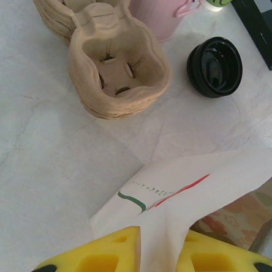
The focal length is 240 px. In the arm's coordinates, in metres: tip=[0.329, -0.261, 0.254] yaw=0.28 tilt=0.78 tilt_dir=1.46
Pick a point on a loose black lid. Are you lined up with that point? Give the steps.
Loose black lid: pixel (215, 66)
Going straight down, the gripper lands at: (153, 238)
Gap right in the image ≈ 0.183 m
Gap up in the image ≈ 0.235 m
Image right, in the arm's axes = (cos(yaw), sin(yaw)) = (cos(0.28), sin(0.28)) = (0.961, 0.276)
Image up, in the arm's axes = (-sin(yaw), cos(yaw)) = (-0.276, 0.961)
Move = gap right × image right + gap up × image up = 0.183 × (0.961, 0.276) + 0.235 × (-0.276, 0.961) = (0.111, 0.276) m
Goal = tip + move = (0.329, -0.261) + (0.111, 0.276) = (0.440, 0.015) m
Length of the move = √(0.111² + 0.276²) = 0.297 m
Lined up (within 0.02 m)? 0.297 ≥ 0.02, so no
